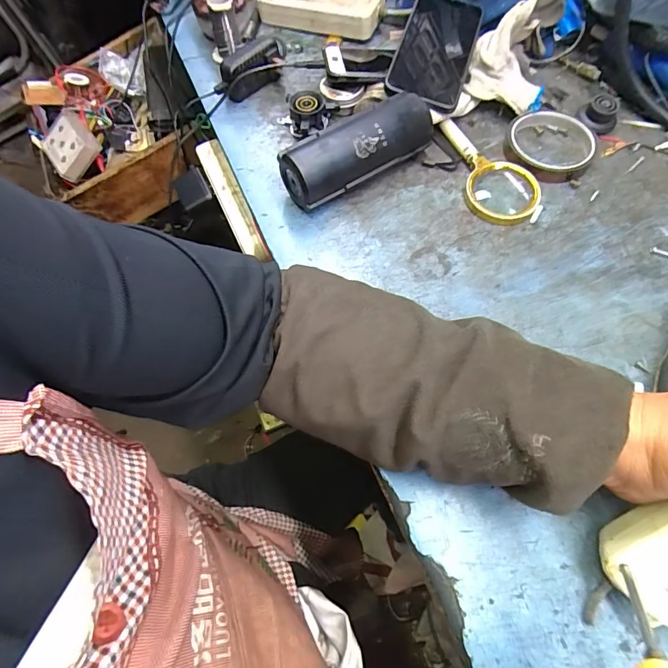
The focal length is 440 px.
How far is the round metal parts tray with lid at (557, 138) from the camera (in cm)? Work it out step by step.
Endpoints: (508, 142), (596, 142)
Real size ≈ 9.1 cm
Size in pixels = 596 − 508 = 88 px
Distance = focal length × real size ÷ size in pixels = 440 × 9.1 ÷ 88 = 45.5 cm
